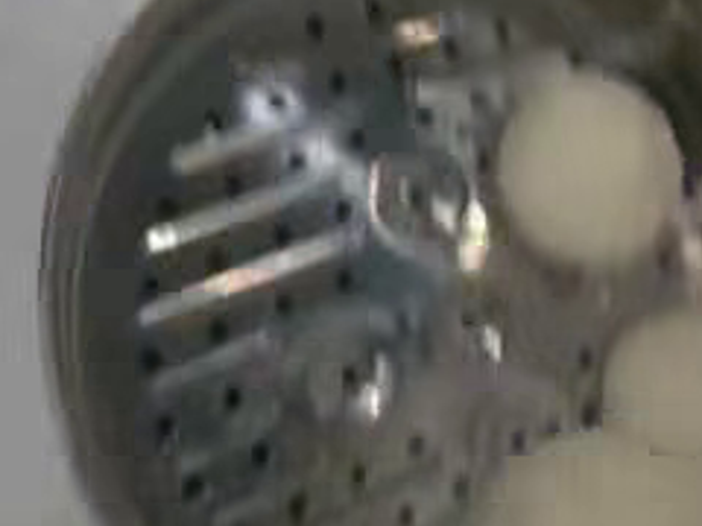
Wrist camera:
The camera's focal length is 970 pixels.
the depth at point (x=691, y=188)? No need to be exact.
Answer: Depth: 40 centimeters.
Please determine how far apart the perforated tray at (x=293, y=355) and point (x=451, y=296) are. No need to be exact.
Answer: ~7 centimeters
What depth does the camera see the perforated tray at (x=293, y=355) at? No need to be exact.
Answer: Roughly 37 centimeters from the viewpoint.
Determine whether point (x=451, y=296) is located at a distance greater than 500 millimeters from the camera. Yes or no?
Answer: no
